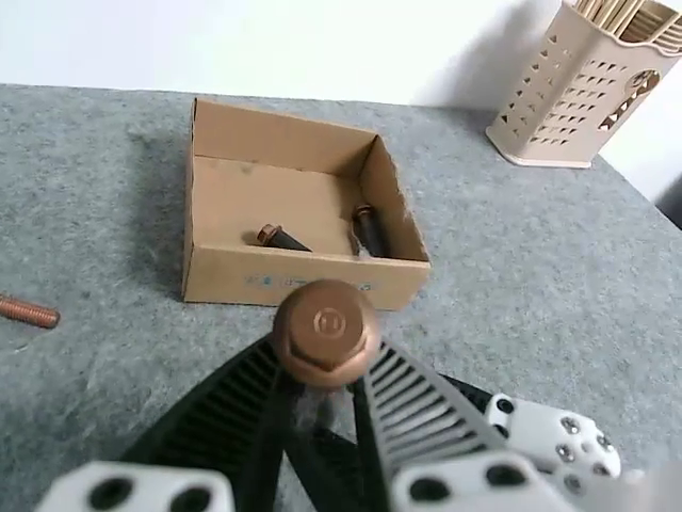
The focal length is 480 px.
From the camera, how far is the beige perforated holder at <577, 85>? 49.9cm.
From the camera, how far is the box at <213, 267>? 27.7cm.
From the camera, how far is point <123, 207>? 33.4cm.
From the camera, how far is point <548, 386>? 34.5cm.
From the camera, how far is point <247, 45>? 44.6cm.
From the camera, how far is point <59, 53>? 38.2cm.
